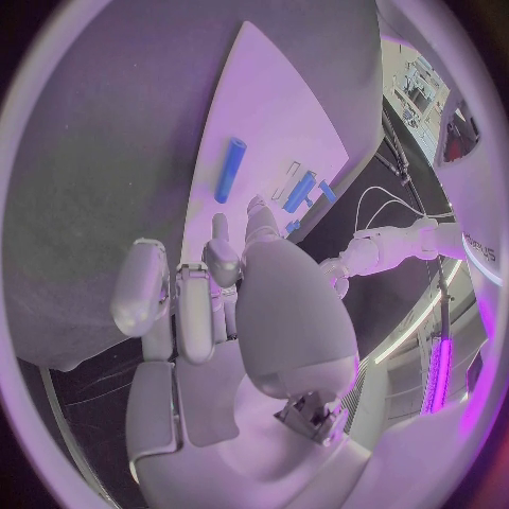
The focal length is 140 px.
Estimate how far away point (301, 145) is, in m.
0.160
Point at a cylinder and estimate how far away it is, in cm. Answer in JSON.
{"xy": [229, 171], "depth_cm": 11.1}
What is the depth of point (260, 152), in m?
0.132
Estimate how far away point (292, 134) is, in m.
0.135
